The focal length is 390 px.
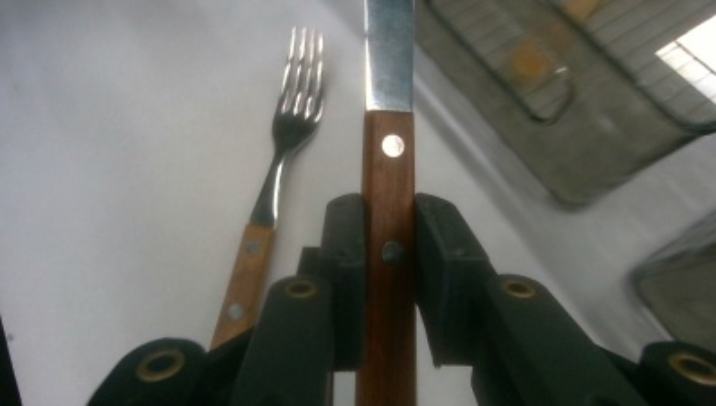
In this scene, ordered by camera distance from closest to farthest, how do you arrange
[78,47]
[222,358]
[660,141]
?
[222,358]
[660,141]
[78,47]

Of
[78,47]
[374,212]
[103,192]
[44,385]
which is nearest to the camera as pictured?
[374,212]

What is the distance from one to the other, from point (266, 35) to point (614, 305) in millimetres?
219

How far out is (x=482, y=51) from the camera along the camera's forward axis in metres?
0.17

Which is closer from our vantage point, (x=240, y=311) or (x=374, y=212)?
(x=374, y=212)

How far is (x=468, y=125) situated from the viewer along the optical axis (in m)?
0.20

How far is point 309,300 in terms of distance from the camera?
2.57 inches

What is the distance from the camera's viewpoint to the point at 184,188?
0.19 m

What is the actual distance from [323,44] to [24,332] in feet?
0.66

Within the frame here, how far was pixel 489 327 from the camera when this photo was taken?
6.5cm

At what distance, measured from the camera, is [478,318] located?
0.07m

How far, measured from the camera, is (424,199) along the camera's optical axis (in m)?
0.09

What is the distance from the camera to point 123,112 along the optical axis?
208mm

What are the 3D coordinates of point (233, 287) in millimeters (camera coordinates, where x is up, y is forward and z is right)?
(-35, 163, -52)

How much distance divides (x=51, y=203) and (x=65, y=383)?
87mm

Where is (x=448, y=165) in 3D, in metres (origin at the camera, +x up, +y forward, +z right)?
(0.018, 0.189, 0.043)

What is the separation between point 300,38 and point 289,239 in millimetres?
115

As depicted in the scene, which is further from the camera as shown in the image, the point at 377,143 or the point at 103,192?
the point at 103,192

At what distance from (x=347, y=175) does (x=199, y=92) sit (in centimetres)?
9.5

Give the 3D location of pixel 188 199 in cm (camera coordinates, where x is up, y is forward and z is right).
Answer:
(0.2, 19.0, -8.3)

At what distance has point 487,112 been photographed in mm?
188

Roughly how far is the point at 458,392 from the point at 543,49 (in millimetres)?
133

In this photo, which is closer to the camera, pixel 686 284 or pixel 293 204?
pixel 686 284
